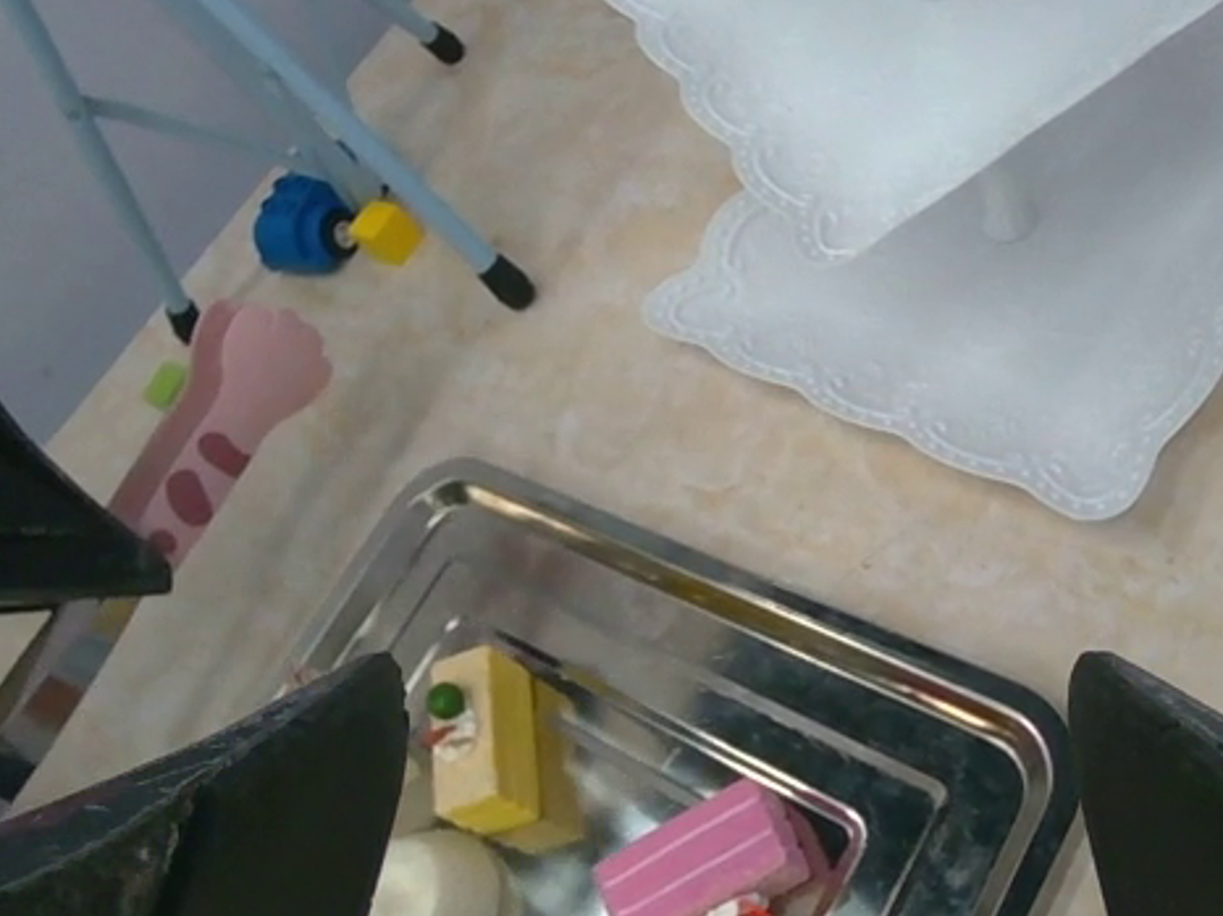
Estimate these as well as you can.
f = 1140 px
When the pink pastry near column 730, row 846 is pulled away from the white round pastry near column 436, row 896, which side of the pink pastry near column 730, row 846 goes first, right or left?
right
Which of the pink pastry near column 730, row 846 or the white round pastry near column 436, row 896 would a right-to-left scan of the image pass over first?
the pink pastry
